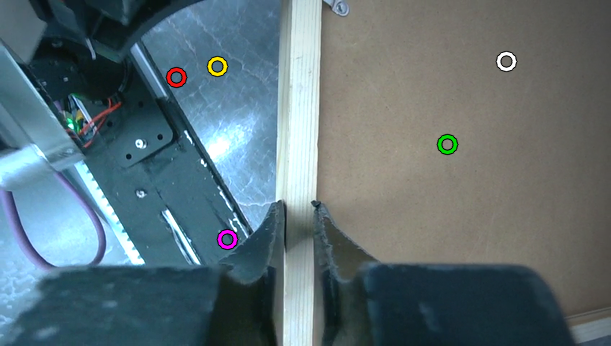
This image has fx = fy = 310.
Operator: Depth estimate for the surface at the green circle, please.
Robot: That's 208 millimeters.
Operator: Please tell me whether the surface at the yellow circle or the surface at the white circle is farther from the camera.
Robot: It's the surface at the yellow circle.
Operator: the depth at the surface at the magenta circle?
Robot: Its depth is about 335 millimeters.
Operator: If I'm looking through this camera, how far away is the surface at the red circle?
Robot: Around 330 millimeters.
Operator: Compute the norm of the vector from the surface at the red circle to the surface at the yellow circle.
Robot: Roughly 45 millimeters in a straight line.
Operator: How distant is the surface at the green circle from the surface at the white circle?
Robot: 82 millimeters or so.
